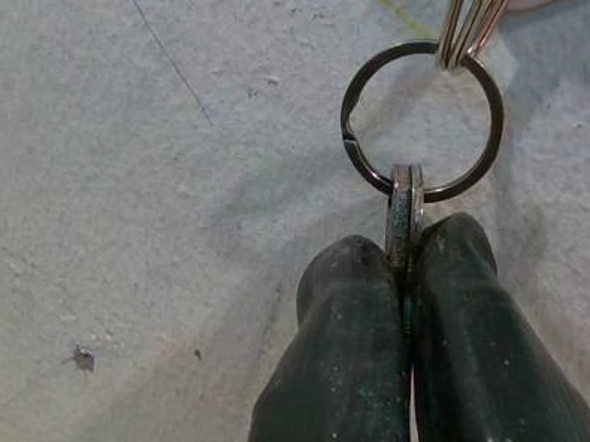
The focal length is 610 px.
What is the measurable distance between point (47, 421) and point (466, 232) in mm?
152

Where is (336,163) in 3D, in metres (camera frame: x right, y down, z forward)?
(0.009, -0.011, 0.122)

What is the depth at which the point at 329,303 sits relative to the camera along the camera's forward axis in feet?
0.254

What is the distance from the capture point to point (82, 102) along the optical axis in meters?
0.155

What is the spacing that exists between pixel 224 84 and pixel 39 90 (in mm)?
59

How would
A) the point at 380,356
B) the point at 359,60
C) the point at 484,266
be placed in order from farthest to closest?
the point at 359,60
the point at 484,266
the point at 380,356

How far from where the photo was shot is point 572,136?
0.100m

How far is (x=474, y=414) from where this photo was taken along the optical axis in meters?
0.058

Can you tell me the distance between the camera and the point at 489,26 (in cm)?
10.0

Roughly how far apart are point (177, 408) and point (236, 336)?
3.2 centimetres

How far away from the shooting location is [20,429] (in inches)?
7.81

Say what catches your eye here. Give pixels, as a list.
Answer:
- larger key ring (420, 121)

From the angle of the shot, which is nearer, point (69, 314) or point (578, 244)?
point (578, 244)

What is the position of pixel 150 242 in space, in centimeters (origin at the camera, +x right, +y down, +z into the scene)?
(-3.6, 0.6, 15.3)

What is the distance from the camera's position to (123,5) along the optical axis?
143 mm

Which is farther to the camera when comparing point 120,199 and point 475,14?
point 120,199

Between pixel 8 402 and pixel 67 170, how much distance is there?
0.086m

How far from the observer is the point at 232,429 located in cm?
15.3
